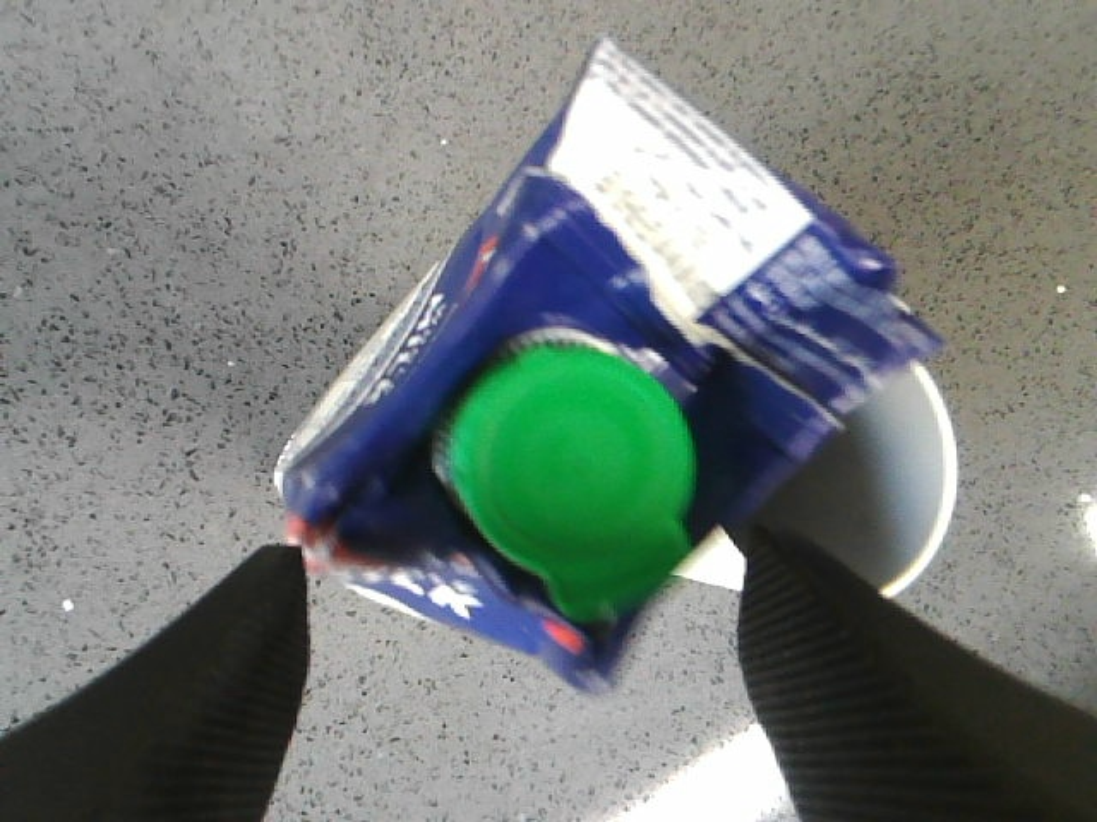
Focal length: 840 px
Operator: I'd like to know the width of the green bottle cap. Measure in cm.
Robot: 3.5 cm or so.
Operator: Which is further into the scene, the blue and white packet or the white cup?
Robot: The white cup is the more distant one.
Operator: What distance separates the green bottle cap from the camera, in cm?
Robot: Depth: 10.8 cm.
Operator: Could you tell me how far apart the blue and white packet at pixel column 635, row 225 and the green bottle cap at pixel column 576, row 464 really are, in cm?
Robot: 3.3 cm or so.
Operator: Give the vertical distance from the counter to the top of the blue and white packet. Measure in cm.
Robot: It reaches 21.9 cm.
